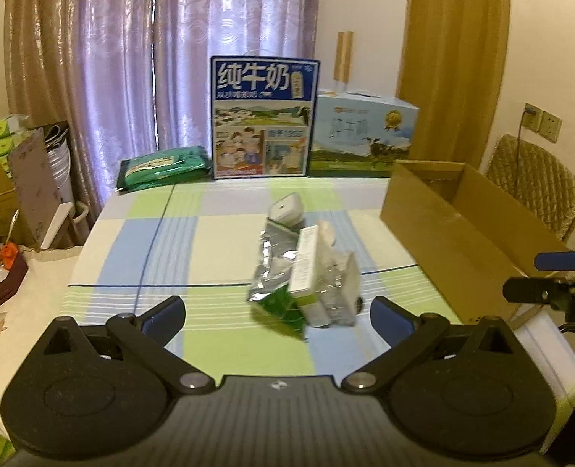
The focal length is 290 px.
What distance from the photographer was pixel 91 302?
0.327m

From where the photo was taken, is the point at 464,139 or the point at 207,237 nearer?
the point at 207,237

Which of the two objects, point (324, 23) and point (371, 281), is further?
point (324, 23)

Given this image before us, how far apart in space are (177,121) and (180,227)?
111.8cm

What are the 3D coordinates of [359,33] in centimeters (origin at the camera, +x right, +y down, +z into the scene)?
(27.3, -74.0, 84.0)

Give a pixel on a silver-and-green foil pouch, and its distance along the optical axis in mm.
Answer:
(271, 268), 385 mm

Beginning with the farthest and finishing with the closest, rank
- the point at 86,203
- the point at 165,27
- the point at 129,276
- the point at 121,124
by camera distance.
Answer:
1. the point at 86,203
2. the point at 121,124
3. the point at 165,27
4. the point at 129,276

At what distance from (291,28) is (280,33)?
6.7cm

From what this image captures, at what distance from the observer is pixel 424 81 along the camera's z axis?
709 mm

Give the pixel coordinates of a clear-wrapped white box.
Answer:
[342, 287]

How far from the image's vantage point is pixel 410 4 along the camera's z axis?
555 millimetres

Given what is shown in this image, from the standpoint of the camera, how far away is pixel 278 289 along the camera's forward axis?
33.5 cm

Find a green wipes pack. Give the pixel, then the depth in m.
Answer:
[163, 166], 0.570 m

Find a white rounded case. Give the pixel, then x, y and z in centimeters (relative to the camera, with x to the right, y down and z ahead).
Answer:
[285, 208], at (-0.4, -4.3, 48.5)

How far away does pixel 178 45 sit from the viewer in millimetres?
1121

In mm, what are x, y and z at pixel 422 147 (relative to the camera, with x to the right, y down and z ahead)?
(459, -287, 856)

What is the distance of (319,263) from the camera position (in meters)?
0.344

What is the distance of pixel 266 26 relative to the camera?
1176mm

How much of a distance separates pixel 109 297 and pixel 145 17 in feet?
4.531

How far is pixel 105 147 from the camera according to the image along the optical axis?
51.67 inches

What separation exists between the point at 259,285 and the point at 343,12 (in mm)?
1166
